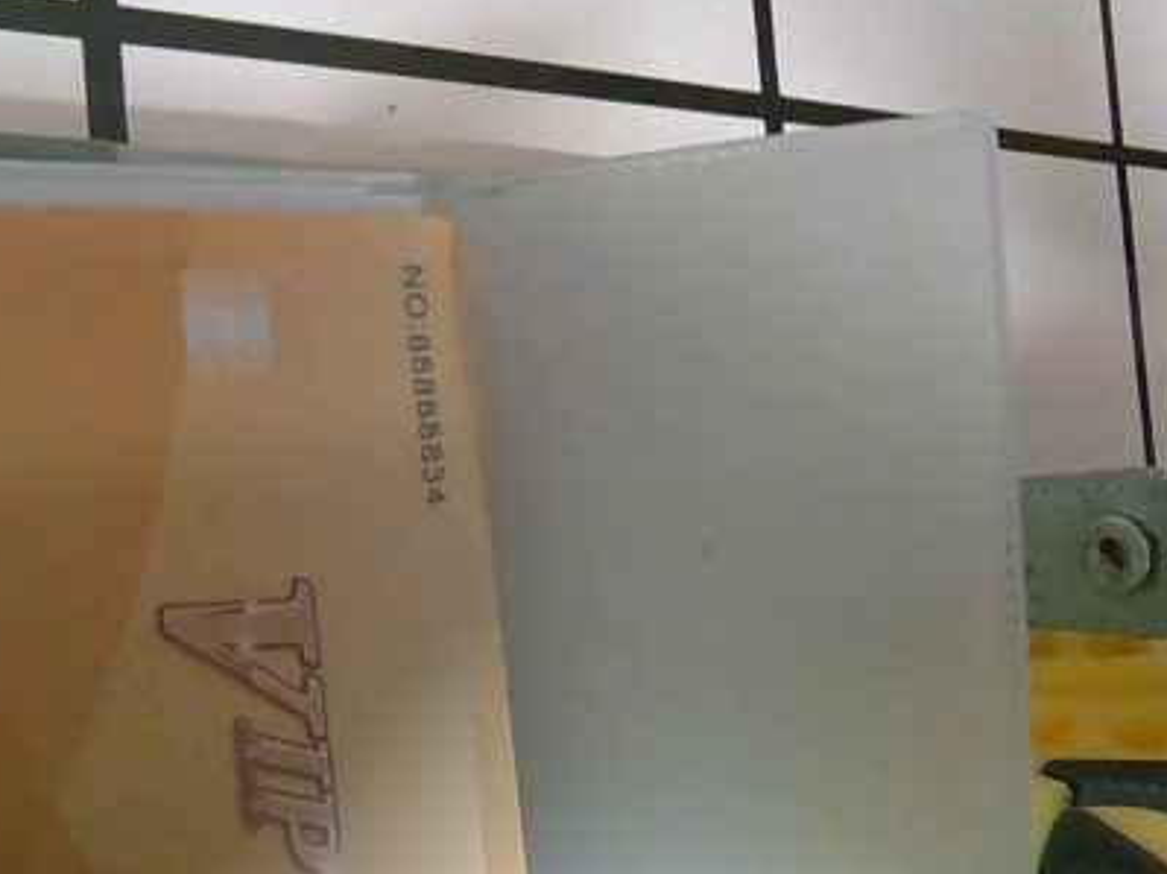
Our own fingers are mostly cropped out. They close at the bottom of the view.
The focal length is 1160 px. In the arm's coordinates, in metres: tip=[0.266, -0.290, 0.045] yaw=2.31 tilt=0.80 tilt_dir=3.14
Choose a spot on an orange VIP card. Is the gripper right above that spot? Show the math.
Orange VIP card: at (206, 667)
Spot straight below the gripper: (353, 812)
Error right in the picture ≈ -0.016 m
Error up in the picture ≈ 0.016 m
Picture right, in the arm's axes = (cos(yaw), sin(yaw)) = (cos(2.31), sin(2.31)) = (-0.674, 0.739)
Picture up, in the arm's axes = (-sin(yaw), cos(yaw)) = (-0.739, -0.674)
Move = error right × picture right + error up × picture up = -0.016 × (-0.674, 0.739) + 0.016 × (-0.739, -0.674) = (-0.001, -0.023) m
New position = tip + move = (0.266, -0.290) + (-0.001, -0.023) = (0.265, -0.313) m
Length of the move = √((-0.001)² + (-0.023)²) = 0.023 m
Lined up (within 0.02 m)? 0.023 ≥ 0.02, so no
